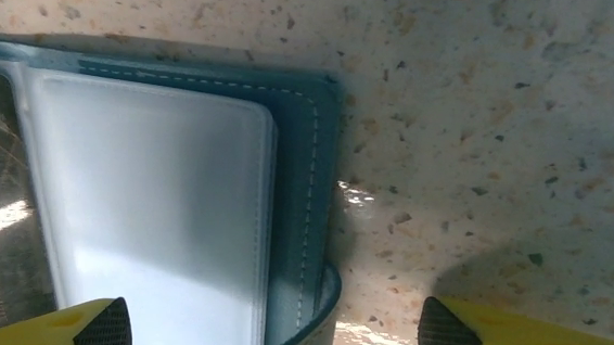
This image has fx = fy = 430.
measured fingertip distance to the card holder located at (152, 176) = 4.4 cm
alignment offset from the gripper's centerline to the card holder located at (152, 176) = left by 3.0 cm, up by 2.3 cm
